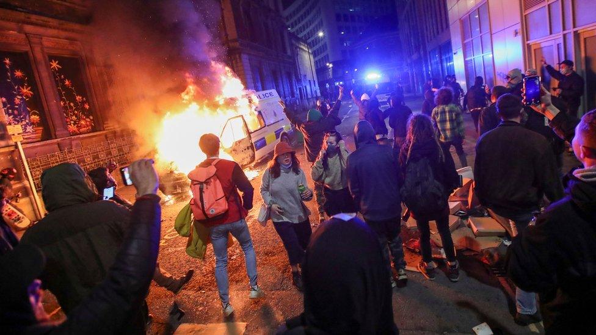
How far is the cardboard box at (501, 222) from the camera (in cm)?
333.8
